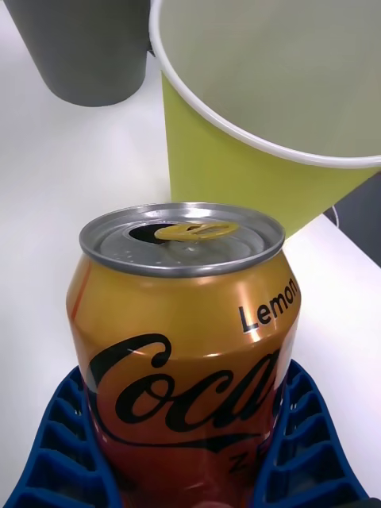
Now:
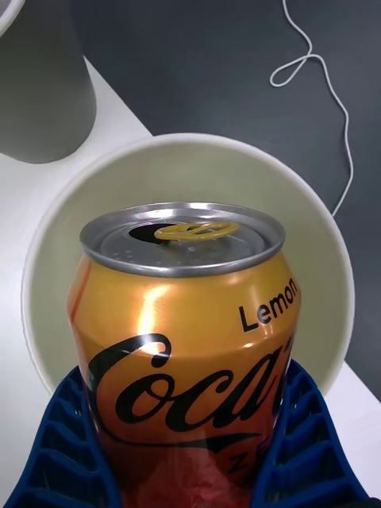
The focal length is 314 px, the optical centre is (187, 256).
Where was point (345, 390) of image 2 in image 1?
out of view
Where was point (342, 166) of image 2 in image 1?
hidden
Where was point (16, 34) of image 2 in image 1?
out of view
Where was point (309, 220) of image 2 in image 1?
out of view
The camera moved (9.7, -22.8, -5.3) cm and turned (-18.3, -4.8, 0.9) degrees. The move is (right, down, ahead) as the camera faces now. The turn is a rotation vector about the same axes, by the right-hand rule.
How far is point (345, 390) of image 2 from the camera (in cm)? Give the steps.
In image 1: out of view, so can't triangulate
Estimated depth ≈ 42.0 cm
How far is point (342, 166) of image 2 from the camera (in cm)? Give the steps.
In image 1: hidden, so can't triangulate
Estimated depth ≈ 84.6 cm
